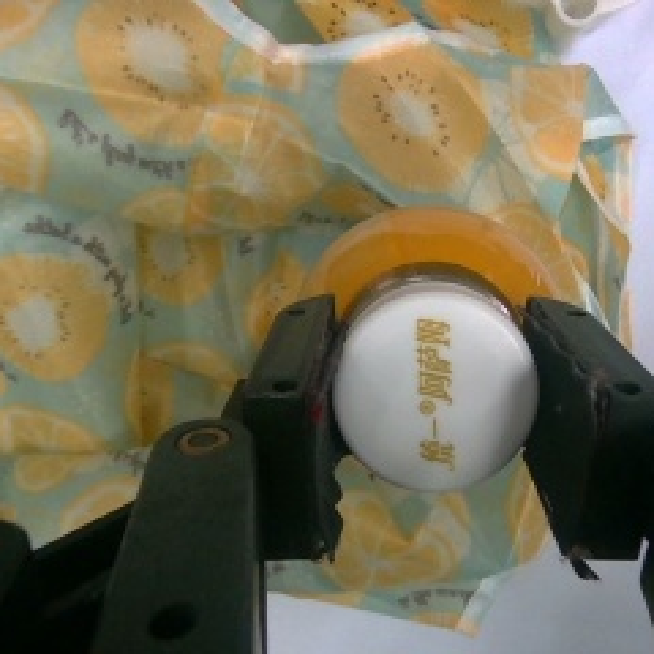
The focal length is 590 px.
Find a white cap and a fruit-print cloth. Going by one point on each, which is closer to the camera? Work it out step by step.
White cap: pixel (434, 391), depth ~ 9.1 cm
Fruit-print cloth: pixel (94, 167), depth ~ 17.4 cm
Comparison: 9.1 < 17.4
Closer: white cap
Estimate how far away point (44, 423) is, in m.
0.21
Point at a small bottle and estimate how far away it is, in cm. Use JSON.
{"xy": [429, 273], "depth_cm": 9.7}
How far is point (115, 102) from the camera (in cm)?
17.1
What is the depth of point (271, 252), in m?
0.25
